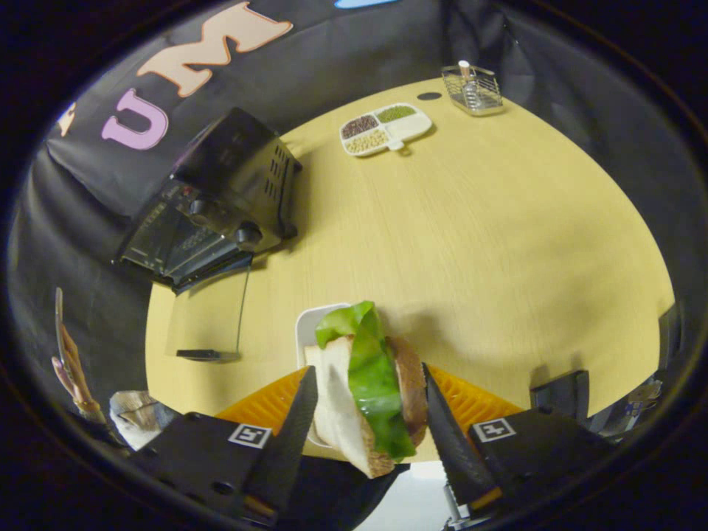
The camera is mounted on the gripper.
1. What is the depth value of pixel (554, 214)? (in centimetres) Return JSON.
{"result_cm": 20.0}
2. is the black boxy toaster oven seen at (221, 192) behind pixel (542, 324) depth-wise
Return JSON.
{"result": true}
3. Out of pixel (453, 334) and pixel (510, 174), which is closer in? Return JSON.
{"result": "pixel (453, 334)"}
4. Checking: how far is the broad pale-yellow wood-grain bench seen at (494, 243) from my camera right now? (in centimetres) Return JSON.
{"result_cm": 22.0}
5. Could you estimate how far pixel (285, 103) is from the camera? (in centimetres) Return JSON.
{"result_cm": 49.7}
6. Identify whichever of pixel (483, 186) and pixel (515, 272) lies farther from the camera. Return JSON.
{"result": "pixel (483, 186)"}
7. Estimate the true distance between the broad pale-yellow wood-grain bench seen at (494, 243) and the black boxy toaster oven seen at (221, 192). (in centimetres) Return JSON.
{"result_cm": 30.5}
